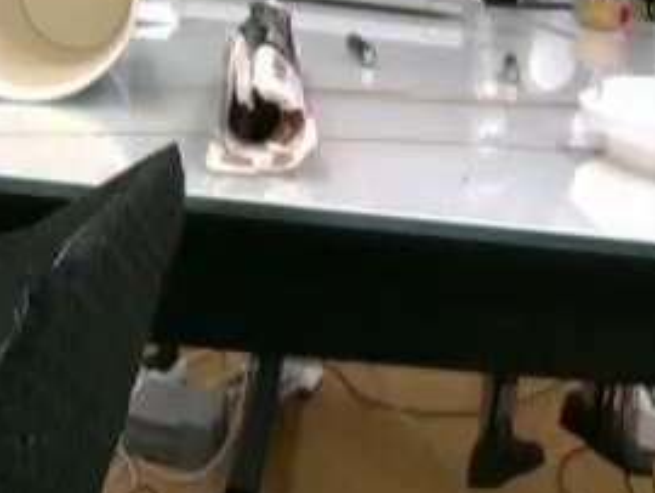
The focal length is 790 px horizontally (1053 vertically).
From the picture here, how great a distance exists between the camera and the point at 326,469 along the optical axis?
170.4cm

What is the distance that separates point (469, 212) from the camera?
0.283 metres

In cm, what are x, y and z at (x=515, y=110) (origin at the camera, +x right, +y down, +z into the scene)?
(10.7, -5.7, 43.2)

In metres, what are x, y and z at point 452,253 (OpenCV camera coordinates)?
(0.045, 0.002, 0.277)

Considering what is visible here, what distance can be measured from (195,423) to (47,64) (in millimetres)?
1345

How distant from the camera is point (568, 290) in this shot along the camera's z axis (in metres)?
0.280

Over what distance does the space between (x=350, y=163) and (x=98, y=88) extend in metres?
0.139

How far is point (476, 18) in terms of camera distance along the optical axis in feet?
2.658

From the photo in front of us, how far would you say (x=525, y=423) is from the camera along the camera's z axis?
6.202 feet

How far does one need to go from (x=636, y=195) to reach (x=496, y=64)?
0.836ft

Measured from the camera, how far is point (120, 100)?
0.375 meters

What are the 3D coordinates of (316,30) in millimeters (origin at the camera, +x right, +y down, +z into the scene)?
(-6, -124, 602)

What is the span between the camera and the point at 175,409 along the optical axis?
1.702m

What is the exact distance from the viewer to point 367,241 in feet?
0.912

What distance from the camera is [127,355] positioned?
4.42 inches

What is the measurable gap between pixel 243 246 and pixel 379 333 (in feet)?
0.180

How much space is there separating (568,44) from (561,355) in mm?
470

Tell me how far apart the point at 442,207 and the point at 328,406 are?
5.418 ft
